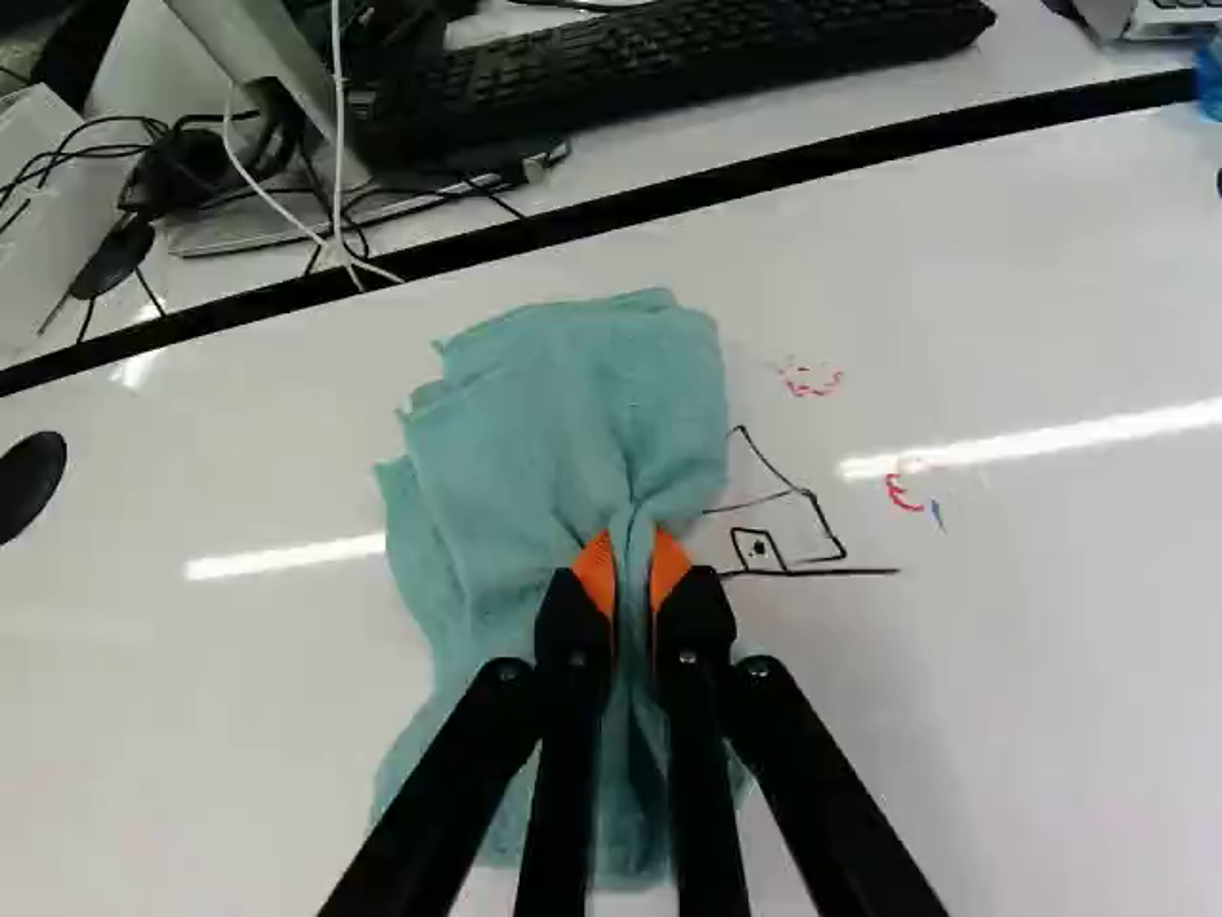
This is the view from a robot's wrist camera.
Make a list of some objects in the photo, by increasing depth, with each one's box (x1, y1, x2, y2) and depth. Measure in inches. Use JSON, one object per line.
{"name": "black cable", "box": [244, 76, 307, 181], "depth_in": 11.8}
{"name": "black keyboard", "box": [361, 0, 995, 166], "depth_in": 12.1}

